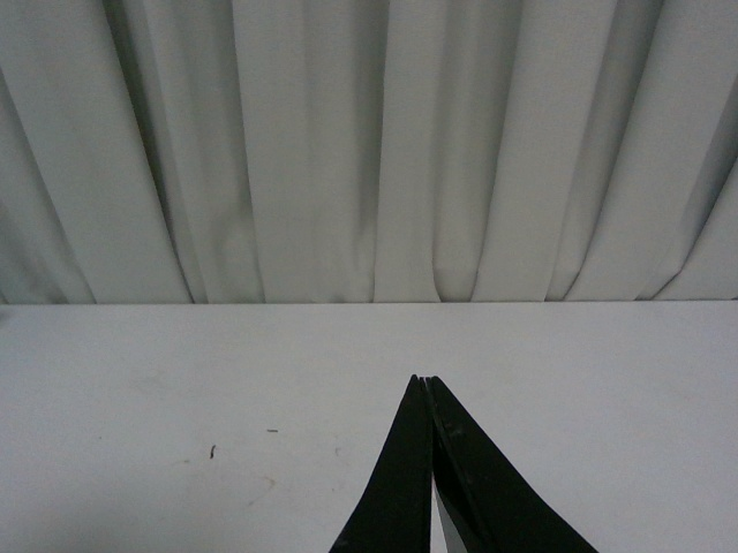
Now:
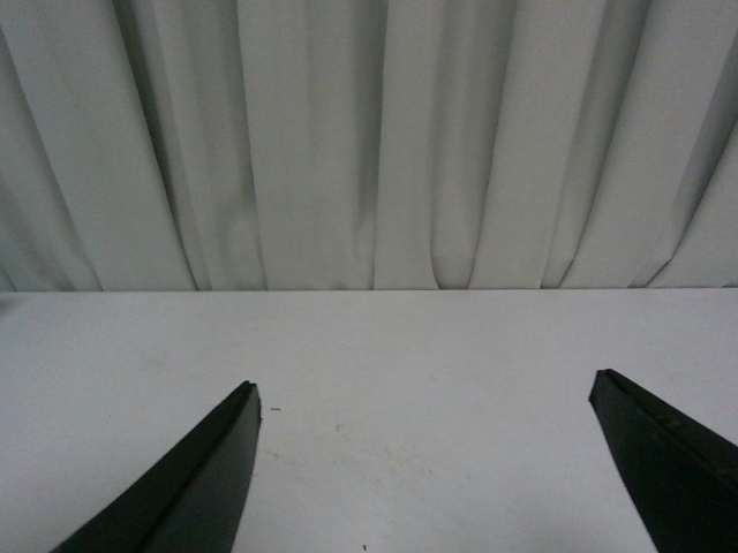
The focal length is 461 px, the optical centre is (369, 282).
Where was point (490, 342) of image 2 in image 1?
[494, 358]
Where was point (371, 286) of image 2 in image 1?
[372, 299]
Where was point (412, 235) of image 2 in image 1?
[413, 247]
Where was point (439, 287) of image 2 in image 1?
[441, 300]
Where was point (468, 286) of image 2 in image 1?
[471, 299]
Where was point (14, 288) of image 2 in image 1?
[5, 301]
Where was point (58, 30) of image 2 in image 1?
[47, 38]
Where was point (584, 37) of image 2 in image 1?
[592, 45]
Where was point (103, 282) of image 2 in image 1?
[96, 295]
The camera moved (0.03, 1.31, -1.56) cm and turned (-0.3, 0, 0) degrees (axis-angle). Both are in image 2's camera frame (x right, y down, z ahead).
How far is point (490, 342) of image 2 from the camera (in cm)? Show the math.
In image 1: (494, 358)
Lens distortion: small
Corrected for the turn = (494, 358) rotated by (0.3, 0, 0) degrees = (494, 356)
Shift in y = 356 - 342 = 14 px
Pixels from centre = 356 - 282 = 74 px
Depth = (focal length * move down - pixels from centre * move ahead) / shift = (461 * 1.31 - 74 * (-1.56)) / 14 = (603.91 - (-115.44)) / 14 = 719.35 / 14 = 51.4 cm
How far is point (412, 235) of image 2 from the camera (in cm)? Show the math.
In image 1: (413, 247)
Lens distortion: small
Corrected for the turn = (413, 247) rotated by (0.3, 0, 0) degrees = (413, 245)
Shift in y = 245 - 235 = 10 px
Pixels from centre = 245 - 282 = -37 px
Depth = (focal length * move down - pixels from centre * move ahead) / shift = (461 * 1.31 - (-37) * (-1.56)) / 10 = (603.91 - 57.72) / 10 = 546.19 / 10 = 54.6 cm
